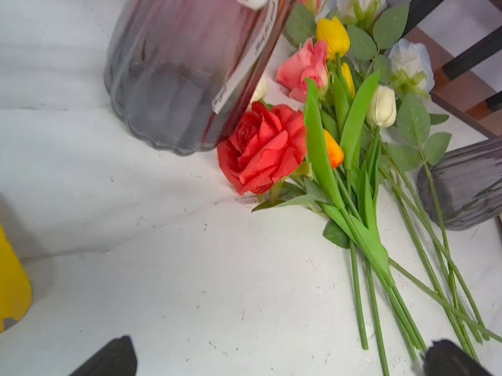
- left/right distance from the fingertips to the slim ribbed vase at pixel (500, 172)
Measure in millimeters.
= 250 to the right
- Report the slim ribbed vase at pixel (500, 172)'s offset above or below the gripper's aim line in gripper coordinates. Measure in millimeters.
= 58 down
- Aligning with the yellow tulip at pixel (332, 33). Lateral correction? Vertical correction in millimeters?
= 54 to the right, 76 up
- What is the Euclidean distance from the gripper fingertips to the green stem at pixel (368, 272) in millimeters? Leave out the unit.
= 235
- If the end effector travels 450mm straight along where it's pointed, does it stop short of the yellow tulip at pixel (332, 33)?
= no
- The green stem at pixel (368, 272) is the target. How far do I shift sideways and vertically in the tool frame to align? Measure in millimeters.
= 86 to the right, 127 down
